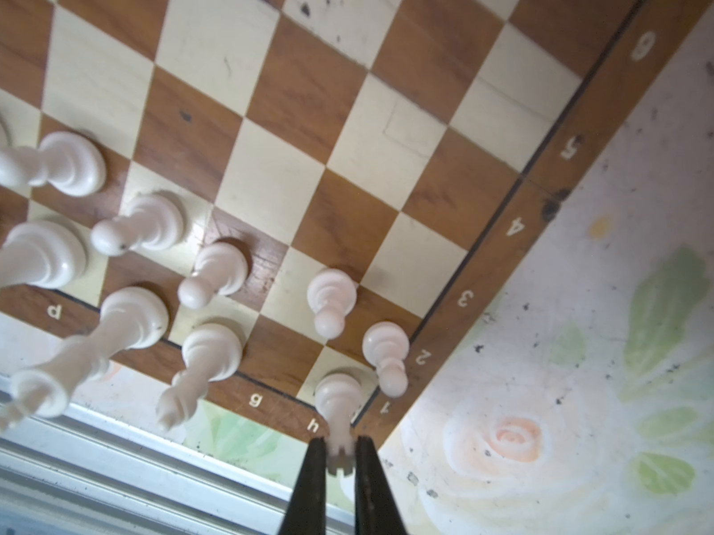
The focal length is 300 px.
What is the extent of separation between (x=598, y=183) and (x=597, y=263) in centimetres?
2.8

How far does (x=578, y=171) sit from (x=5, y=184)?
14.7cm

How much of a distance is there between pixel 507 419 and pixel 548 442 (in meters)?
0.026

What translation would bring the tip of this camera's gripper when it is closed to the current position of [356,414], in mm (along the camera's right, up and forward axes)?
(6, 0, 25)

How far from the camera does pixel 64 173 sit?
7.7cm

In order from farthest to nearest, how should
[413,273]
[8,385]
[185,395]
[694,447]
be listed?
[694,447] → [8,385] → [413,273] → [185,395]

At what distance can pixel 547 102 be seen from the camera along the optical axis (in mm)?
87

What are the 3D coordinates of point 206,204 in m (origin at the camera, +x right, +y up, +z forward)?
(-0.046, 0.018, 0.090)

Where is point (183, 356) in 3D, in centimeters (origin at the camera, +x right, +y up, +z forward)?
(-6.0, -2.9, 9.8)

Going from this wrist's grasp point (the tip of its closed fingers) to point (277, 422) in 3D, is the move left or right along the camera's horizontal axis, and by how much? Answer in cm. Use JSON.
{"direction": "left", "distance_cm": 2.6}

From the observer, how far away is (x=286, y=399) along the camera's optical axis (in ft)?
0.372

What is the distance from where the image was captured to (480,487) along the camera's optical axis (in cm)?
15.2

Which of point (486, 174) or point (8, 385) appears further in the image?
point (8, 385)

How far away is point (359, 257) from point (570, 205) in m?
0.077

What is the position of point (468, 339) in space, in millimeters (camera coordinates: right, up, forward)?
(46, -29, 126)

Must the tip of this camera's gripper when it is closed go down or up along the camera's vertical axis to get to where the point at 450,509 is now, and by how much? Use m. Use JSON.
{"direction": "down", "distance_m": 0.067}

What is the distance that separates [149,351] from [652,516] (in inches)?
10.20

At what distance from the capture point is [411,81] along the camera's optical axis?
0.274 feet

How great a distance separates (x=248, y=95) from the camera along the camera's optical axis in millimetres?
82

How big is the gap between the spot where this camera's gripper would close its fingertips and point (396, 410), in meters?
0.034

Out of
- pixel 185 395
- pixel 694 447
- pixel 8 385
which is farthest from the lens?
pixel 694 447

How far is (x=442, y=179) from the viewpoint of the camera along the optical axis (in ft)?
0.299

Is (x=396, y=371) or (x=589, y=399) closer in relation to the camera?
(x=396, y=371)

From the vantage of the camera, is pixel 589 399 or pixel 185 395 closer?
pixel 185 395

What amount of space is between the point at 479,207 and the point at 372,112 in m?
0.041

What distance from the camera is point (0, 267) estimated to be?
0.073m

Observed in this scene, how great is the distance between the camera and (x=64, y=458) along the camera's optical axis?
0.463 ft
